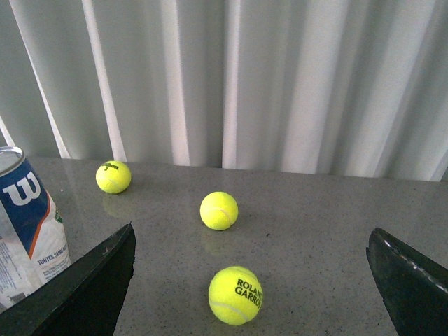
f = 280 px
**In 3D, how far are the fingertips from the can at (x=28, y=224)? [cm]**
24.3 centimeters.

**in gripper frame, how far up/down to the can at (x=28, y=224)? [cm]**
Down: 9.9 centimeters.

